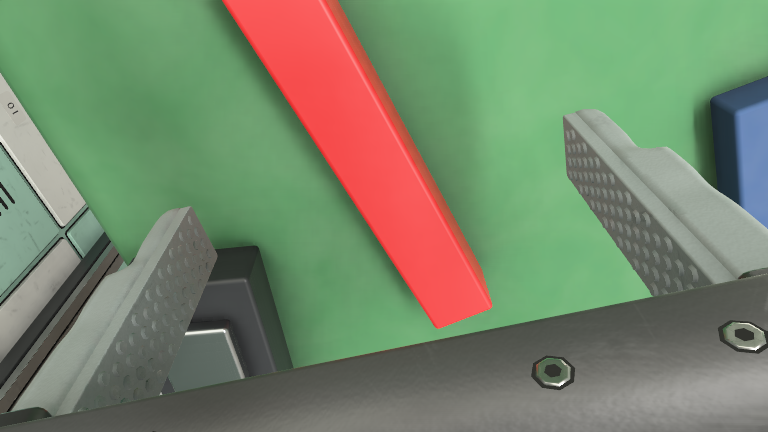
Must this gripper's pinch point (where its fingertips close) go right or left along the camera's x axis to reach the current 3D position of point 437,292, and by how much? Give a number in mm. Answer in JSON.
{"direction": "right", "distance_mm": 25}

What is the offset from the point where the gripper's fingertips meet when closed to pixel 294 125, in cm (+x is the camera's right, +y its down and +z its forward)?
(-3.4, -2.9, 5.2)

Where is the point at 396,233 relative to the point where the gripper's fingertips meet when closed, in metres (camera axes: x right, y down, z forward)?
(0.007, 0.015, 0.047)

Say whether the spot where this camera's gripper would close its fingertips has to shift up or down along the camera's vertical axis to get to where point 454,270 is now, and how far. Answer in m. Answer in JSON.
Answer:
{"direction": "down", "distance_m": 0.030}

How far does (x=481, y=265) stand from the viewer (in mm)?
244

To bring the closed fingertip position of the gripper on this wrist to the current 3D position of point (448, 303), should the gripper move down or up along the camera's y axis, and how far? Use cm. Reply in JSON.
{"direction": "down", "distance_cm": 4.6}

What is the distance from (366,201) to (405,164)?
21mm

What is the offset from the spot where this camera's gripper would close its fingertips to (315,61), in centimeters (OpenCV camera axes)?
(-2.0, -4.2, 1.1)

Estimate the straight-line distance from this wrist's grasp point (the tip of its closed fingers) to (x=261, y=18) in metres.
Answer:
0.064

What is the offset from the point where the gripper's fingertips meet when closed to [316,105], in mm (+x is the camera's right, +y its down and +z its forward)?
(-21, -29, 18)

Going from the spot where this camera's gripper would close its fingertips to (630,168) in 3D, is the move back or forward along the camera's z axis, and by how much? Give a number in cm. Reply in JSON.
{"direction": "back", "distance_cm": 4.2}

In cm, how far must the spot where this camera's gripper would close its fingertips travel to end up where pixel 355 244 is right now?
8.7

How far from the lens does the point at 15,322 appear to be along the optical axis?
1.561 ft

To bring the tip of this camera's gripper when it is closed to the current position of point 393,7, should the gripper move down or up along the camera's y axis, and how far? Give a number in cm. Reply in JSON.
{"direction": "up", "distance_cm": 6.7}

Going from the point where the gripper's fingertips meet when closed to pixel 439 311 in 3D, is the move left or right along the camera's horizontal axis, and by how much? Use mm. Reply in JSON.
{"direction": "right", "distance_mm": 26}

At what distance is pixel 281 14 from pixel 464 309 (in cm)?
13.9

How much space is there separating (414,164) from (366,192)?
0.021 m

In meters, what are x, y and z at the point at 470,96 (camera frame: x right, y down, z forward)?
(0.034, -0.047, 0.199)

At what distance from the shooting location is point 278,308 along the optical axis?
25.6cm

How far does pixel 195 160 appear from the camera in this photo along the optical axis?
0.211 m
